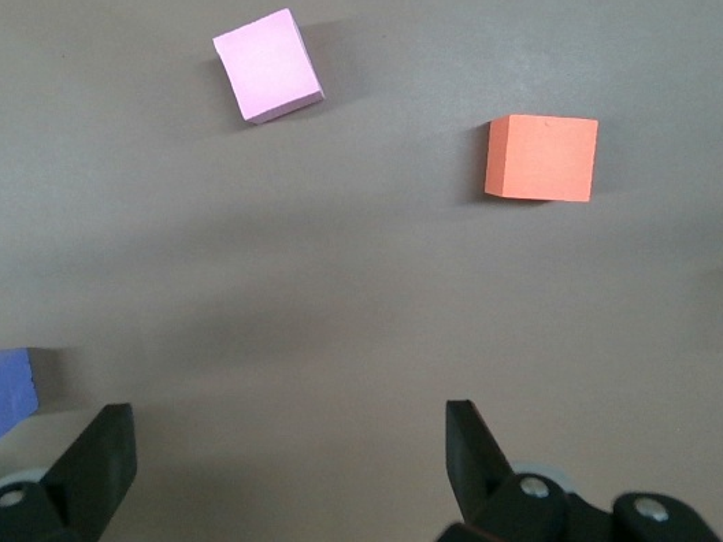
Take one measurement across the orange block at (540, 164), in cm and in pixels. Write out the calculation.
Physical size ≈ 5.8 cm
Endpoints: (538, 198), (544, 116)
Apparent size = √((544 − 538)² + (198 − 116)²) = 82 px
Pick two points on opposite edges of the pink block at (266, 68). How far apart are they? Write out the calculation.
Physical size ≈ 5.7 cm
Endpoints: (232, 82), (306, 53)
Apparent size = √((306 − 232)² + (82 − 53)²) = 79 px
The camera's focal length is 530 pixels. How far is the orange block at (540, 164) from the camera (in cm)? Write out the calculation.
Depth = focal length × physical size / apparent size = 530 × 5.8 / 82 = 37.5 cm
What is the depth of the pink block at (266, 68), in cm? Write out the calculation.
Depth = focal length × physical size / apparent size = 530 × 5.7 / 79 = 38.2 cm
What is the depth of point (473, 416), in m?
0.14
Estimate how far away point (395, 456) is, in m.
0.47
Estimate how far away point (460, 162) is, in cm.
43.6
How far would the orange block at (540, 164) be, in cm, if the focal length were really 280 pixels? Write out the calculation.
Depth = focal length × physical size / apparent size = 280 × 5.8 / 82 = 19.8 cm
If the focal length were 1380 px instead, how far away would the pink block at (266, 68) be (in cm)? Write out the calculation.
Depth = focal length × physical size / apparent size = 1380 × 5.7 / 79 = 99.6 cm
